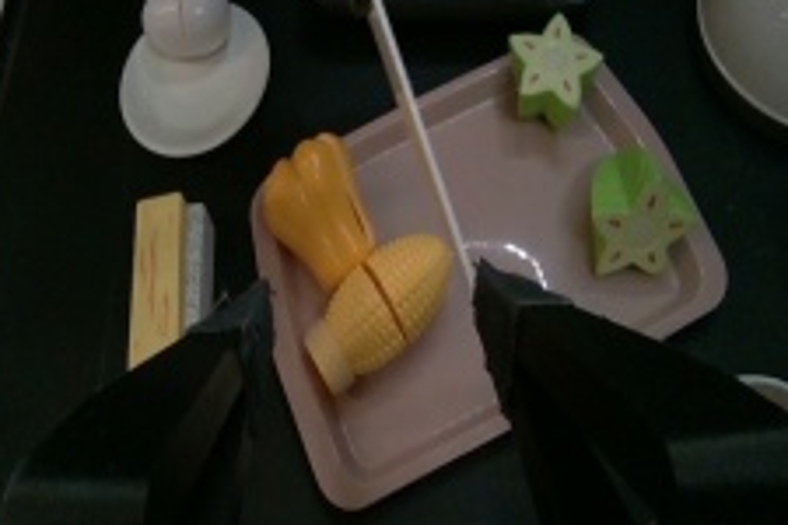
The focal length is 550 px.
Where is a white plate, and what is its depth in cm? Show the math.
Location: (173, 89)
Opposite edges: (124, 116), (267, 59)
Apparent size = sqrt((267 - 124)^2 + (116 - 59)^2) = 154 px
Actual size ≈ 9.1 cm
Depth = focal length * actual size / apparent size = 550 * 9.1 / 154 = 32.5 cm
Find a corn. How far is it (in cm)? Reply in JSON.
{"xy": [383, 313], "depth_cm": 24.5}
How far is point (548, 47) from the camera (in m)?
0.30
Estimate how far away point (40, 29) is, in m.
0.39
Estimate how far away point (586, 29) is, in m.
0.34
